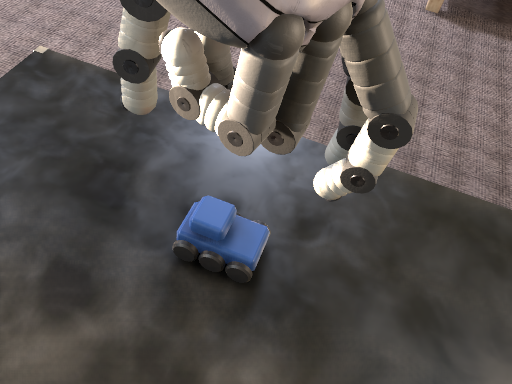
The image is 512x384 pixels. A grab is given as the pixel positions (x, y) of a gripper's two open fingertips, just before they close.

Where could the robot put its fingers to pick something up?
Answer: [[202, 281], [237, 212]]

